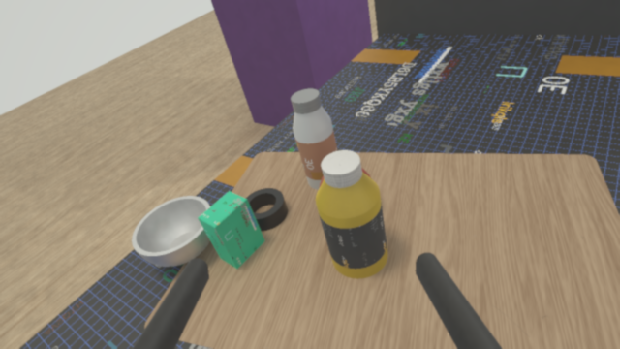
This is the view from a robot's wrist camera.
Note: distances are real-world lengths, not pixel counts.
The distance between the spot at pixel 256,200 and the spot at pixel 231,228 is 0.082 metres.
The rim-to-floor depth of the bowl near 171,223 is 0.035 metres.
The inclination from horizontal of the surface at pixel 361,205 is 59°.
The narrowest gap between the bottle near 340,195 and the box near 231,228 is 0.075 metres.
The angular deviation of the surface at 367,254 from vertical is 0°.
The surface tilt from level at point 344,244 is 90°.
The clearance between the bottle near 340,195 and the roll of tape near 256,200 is 0.072 metres.
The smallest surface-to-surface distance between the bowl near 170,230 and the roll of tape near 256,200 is 0.030 metres.
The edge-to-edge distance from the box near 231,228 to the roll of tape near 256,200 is 0.006 metres.
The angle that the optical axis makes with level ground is 37°.
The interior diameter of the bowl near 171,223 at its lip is 0.075 metres.
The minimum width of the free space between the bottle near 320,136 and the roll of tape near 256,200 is 0.038 metres.
